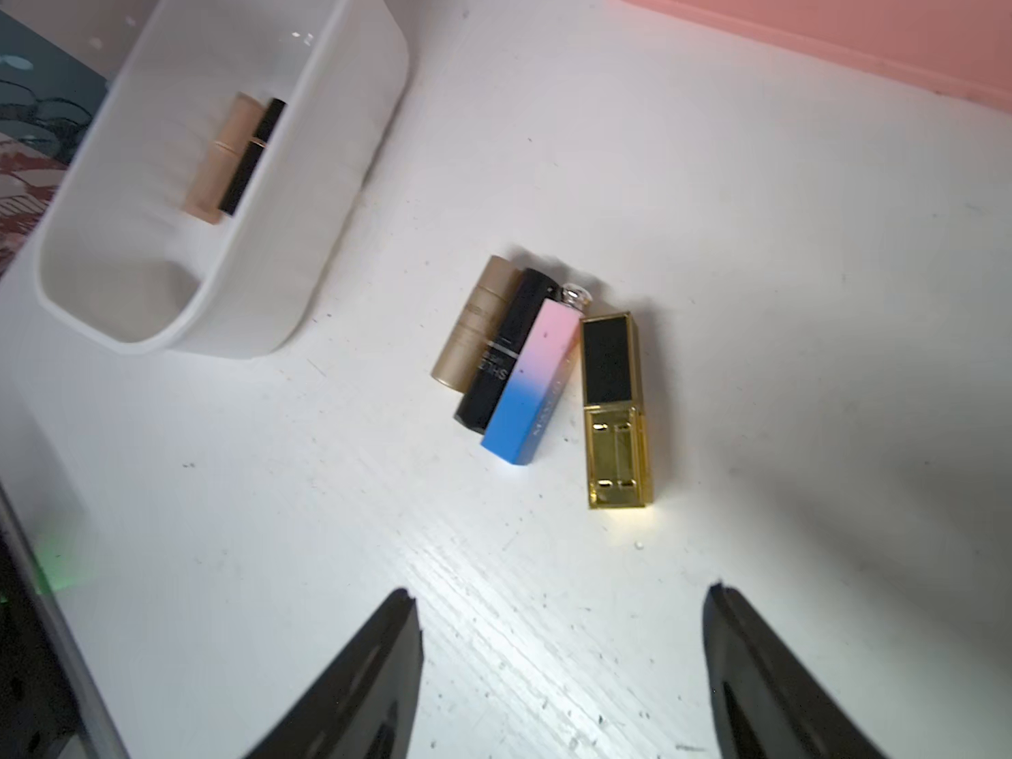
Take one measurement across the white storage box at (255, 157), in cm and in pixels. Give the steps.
Real size ~ 16.5 cm
Edge pixels: (110, 91), (352, 201)
Size in pixels = sqrt((352 - 110)**2 + (201 - 91)**2) = 266 px
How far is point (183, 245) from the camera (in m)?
0.324
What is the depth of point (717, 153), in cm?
22.2
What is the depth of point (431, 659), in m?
0.209
